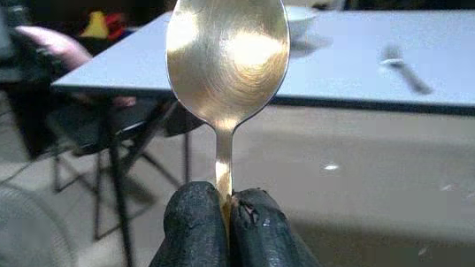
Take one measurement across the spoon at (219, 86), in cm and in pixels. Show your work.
Real size ≈ 3.7 cm
Edges: (172, 86), (279, 86)
Size in the image = 279 − 172 = 107 px
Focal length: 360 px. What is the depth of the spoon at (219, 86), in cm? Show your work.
Distance = focal length × real size / size in the image = 360 × 3.7 / 107 = 12.4 cm
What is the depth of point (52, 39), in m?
1.008
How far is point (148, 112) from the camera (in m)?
1.119
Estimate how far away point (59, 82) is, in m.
0.619
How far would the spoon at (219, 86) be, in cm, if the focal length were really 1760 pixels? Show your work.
Distance = focal length × real size / size in the image = 1760 × 3.7 / 107 = 60.9 cm
